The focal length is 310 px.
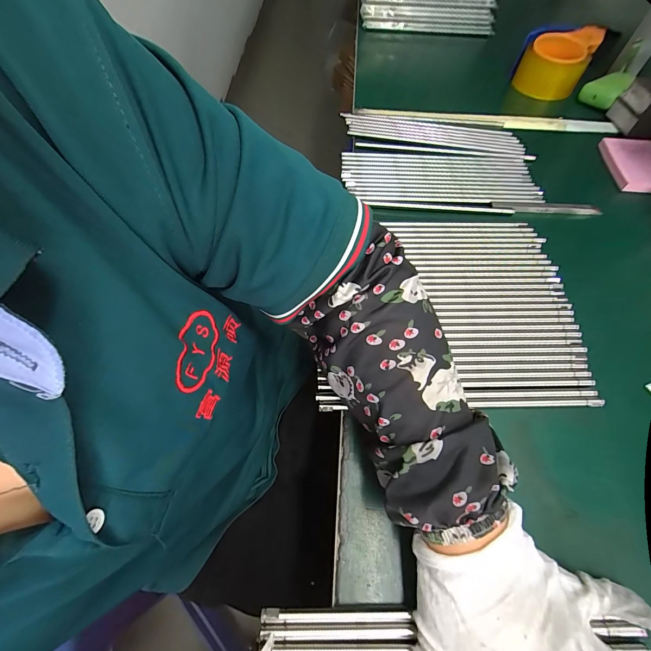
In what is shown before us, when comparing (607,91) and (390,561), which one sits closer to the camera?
(390,561)

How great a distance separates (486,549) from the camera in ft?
0.579

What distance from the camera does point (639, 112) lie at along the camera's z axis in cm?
42.3

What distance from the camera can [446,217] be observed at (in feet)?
1.258

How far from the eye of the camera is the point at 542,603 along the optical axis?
0.185m

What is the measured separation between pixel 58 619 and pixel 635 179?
0.670 metres

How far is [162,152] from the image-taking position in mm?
132

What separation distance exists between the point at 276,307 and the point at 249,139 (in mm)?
95

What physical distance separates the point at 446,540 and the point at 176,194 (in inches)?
8.96

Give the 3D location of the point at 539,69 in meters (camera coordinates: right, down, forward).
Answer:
(0.336, -0.402, 0.493)

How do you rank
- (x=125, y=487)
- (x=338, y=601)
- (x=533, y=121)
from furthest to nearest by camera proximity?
(x=533, y=121) > (x=338, y=601) > (x=125, y=487)

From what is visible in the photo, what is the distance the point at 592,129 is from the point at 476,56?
0.373 m

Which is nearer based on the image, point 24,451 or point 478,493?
point 24,451

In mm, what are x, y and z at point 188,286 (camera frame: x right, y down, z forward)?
(-74, -21, 170)

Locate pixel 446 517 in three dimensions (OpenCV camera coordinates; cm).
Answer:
(6.7, 10.7, 17.4)

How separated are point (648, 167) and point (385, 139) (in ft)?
1.122

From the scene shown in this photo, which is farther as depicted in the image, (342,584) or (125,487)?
(342,584)

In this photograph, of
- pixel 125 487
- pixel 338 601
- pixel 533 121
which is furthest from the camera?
pixel 533 121

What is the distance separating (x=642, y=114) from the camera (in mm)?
423

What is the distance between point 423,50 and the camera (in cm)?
67.1

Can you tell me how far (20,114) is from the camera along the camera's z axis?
0.339 feet

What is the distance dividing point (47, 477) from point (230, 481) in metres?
0.191

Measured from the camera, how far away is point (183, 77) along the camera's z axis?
0.141 m
